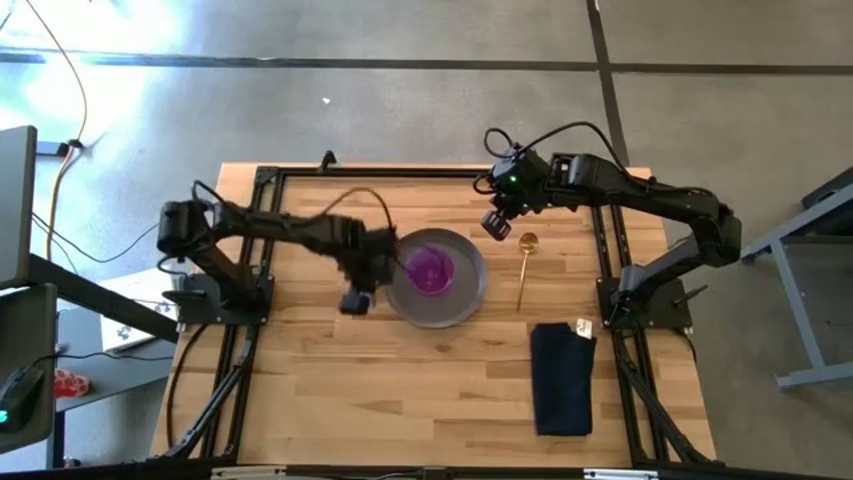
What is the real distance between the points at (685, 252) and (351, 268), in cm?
62.5
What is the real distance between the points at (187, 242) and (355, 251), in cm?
27.6
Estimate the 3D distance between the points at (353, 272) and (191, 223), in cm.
31.5
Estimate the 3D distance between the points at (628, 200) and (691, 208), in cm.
8.7
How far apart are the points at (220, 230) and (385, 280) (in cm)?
34.4
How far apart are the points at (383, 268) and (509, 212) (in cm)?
28.6
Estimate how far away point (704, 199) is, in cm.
63.8
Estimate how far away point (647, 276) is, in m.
0.858
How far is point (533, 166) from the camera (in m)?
0.675
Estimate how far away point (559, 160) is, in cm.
68.8
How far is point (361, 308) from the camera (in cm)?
87.4
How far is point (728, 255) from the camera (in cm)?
65.7
